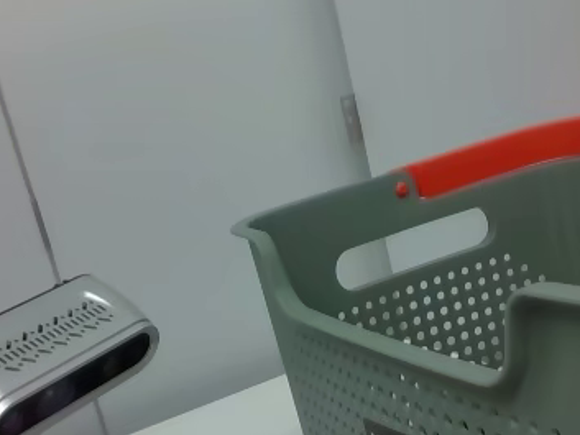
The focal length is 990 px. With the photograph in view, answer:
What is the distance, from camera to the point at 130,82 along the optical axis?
0.864m

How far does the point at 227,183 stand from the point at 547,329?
61.6cm

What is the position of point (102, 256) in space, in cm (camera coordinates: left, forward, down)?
(16.5, 87.4, 3.5)

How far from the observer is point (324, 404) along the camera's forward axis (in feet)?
1.658

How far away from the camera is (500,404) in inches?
13.68

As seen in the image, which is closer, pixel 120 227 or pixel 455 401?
pixel 455 401

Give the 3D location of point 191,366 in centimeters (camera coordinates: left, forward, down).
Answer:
(9.2, 91.5, 13.9)

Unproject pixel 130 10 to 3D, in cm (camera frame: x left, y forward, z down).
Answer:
(13.5, 85.7, -17.4)

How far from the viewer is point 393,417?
42.7 centimetres

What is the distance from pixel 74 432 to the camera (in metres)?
0.885

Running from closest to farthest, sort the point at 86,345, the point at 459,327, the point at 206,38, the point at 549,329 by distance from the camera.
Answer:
1. the point at 549,329
2. the point at 86,345
3. the point at 459,327
4. the point at 206,38

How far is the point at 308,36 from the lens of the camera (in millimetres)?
914

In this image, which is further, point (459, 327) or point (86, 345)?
point (459, 327)

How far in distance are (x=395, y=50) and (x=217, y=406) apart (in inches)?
13.39

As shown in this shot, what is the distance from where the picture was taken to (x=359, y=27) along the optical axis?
872mm

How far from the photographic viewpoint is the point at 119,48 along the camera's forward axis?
85.7 centimetres

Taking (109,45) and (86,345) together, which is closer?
(86,345)

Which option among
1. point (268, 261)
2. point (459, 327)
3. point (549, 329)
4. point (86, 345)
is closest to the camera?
point (549, 329)

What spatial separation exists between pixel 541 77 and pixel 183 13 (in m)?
0.330

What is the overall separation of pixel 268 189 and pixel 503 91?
266 millimetres

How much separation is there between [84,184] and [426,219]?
1.166ft

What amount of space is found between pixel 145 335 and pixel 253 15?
51.2 centimetres

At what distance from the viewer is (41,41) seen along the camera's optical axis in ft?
2.736
